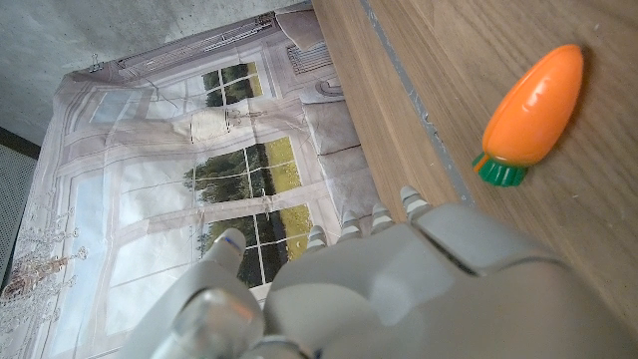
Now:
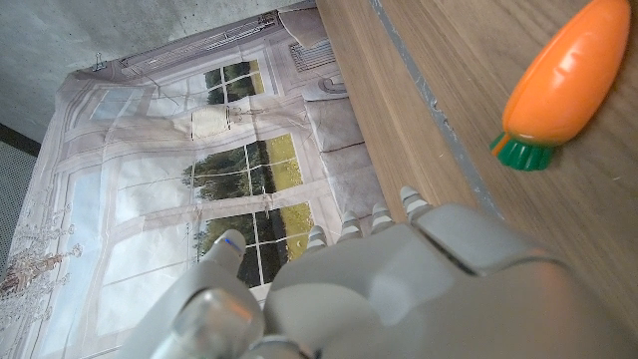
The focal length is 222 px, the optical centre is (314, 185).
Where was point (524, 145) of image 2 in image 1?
[501, 165]
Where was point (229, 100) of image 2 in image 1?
[228, 102]
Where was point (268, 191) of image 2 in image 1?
[268, 194]
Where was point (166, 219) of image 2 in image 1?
[170, 222]
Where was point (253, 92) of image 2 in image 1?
[251, 94]
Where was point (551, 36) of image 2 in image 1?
[523, 72]
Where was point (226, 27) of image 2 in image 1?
[223, 28]
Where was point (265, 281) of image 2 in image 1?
[266, 282]
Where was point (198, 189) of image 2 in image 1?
[200, 192]
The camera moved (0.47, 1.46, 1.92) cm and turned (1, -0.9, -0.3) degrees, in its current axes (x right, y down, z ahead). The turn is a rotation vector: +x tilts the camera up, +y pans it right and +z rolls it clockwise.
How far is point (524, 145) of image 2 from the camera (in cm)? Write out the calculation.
Match in image 1: (501, 165)
Lens distortion: small
With the camera's turn undone = (501, 165) rotated by (-1, 0.9, 0.3) degrees = (507, 170)
Parallax in y = 170 - 145 = 25 px
Pixels from centre = 170 - 185 = -15 px
Depth = (focal length × move down - pixels from centre × move ahead) / parallax = (222 × 1.46 - (-15) × 1.92) / 25 = (324.12 - (-28.8)) / 25 = 352.92 / 25 = 14.1 cm
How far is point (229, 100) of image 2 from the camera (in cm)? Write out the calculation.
Match in image 1: (228, 102)
Lens distortion: small, but non-square pixels can throw off triangulation
Depth ≈ 70.0 cm
